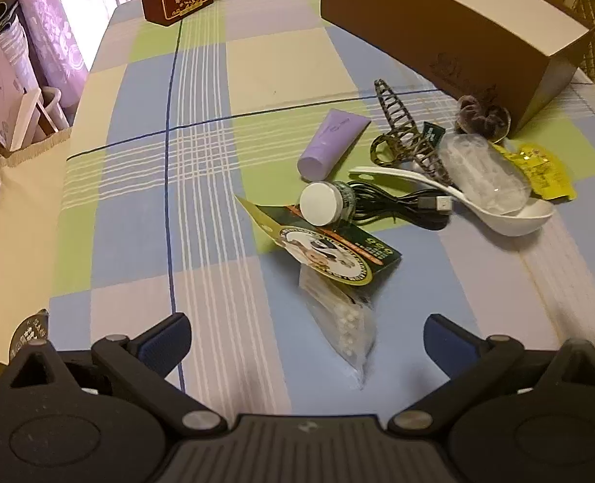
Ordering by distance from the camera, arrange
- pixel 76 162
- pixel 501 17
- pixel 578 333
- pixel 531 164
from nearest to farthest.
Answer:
1. pixel 578 333
2. pixel 531 164
3. pixel 76 162
4. pixel 501 17

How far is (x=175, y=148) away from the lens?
0.348m

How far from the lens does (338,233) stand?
266 millimetres

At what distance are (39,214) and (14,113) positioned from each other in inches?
24.35

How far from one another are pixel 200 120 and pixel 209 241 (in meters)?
0.154

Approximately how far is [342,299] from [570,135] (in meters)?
0.396

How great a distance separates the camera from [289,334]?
250 millimetres

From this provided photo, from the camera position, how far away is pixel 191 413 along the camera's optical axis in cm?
6.3

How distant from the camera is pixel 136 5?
54.5 centimetres

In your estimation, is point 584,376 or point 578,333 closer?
point 584,376

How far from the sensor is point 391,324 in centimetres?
25.0

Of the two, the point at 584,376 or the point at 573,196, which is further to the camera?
the point at 573,196

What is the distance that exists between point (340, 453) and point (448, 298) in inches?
9.13

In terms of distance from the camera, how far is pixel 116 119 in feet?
1.227

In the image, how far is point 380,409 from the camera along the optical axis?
0.718 ft

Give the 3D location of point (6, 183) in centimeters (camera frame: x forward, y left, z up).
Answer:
(69.2, 74.5, 13.9)

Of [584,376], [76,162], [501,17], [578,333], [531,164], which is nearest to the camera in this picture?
[584,376]

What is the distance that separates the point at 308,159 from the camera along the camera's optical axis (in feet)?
0.973

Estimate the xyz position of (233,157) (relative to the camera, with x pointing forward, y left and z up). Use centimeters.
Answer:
(33.8, 6.1, 8.0)

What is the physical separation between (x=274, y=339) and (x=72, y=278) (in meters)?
0.186

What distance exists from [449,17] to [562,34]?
0.253 m

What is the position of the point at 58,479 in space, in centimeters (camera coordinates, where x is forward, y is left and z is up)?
(3.9, 3.8, -3.8)

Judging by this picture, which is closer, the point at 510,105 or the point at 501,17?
the point at 510,105
